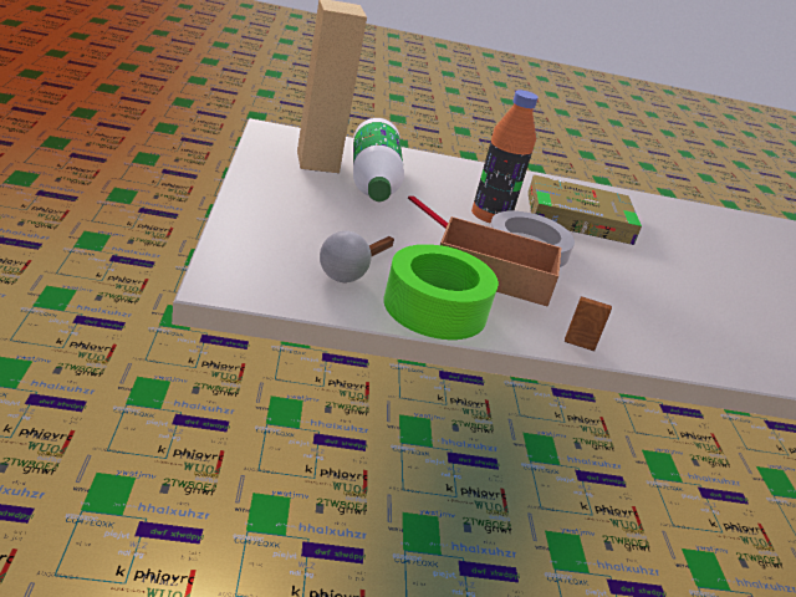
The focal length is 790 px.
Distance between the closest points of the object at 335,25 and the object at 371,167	14 millimetres
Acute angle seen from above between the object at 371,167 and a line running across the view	87°
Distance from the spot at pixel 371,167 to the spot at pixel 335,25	184 millimetres
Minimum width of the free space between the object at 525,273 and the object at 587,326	61 millimetres
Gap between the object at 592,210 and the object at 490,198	31 millimetres
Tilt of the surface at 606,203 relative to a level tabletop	0°
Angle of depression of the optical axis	31°
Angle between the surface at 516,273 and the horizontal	90°
